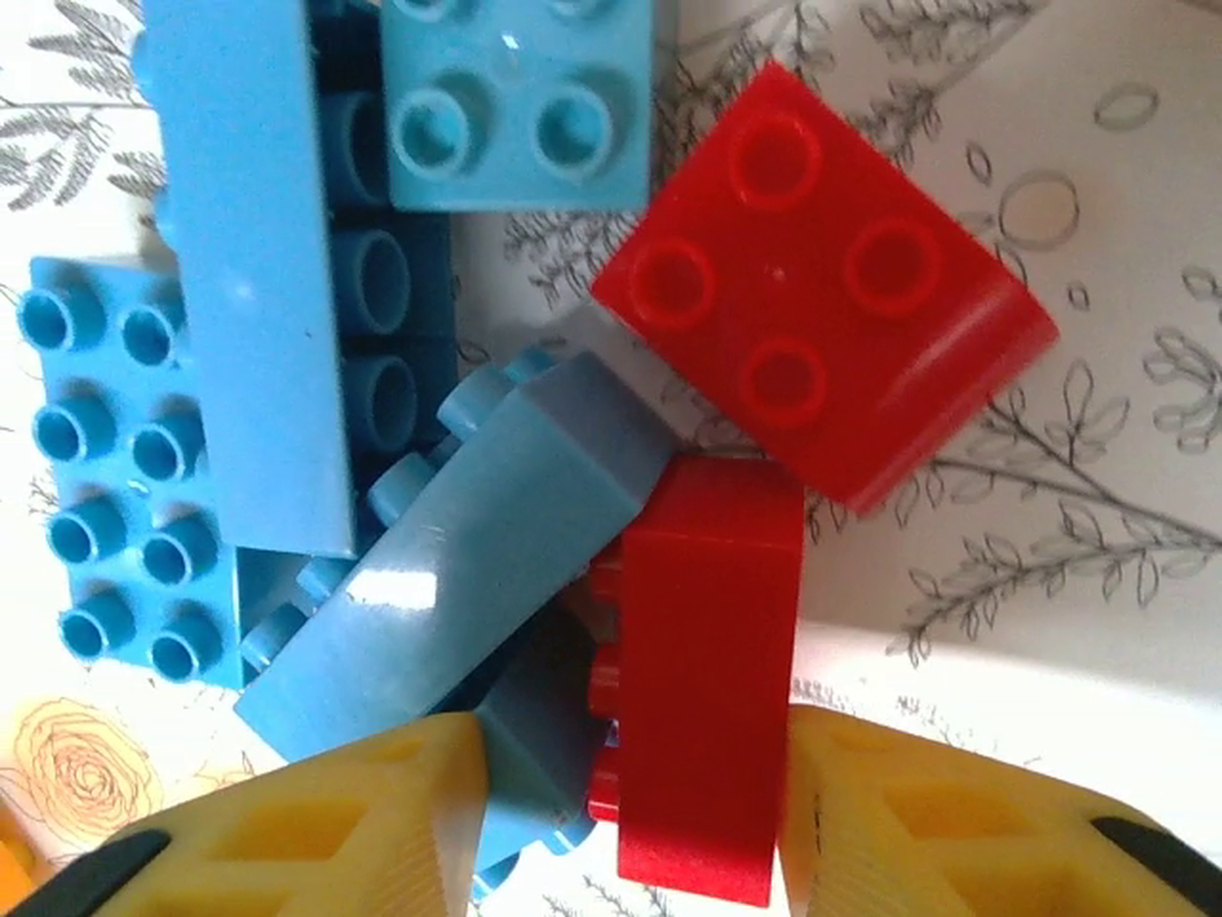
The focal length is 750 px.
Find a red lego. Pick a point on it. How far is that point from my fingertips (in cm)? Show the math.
Where the fingertips would meet: at (626, 742), depth ≈ 9.3 cm
Red lego: at (795, 277), depth ≈ 8.1 cm
Forward = object depth − fingertip depth = 8.1 − 9.3 = -1.2 cm
Right of the fingertips ≈ 1.8 cm
Down from the fingertips ≈ -5.5 cm
Distance = √(forward² + right² + down²) = √((-1.2)² + 1.8² + (-5.5)²) = 5.9 cm
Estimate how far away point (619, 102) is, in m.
0.079
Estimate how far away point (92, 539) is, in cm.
10.7
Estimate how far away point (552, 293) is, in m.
0.107
